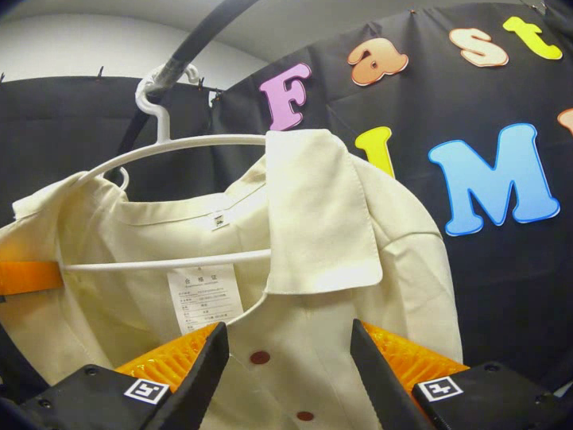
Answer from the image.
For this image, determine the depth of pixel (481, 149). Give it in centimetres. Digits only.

53.2

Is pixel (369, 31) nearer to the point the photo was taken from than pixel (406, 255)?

no

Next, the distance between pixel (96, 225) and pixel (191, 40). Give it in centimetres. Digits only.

18.2

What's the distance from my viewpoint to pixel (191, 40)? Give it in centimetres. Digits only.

13.3

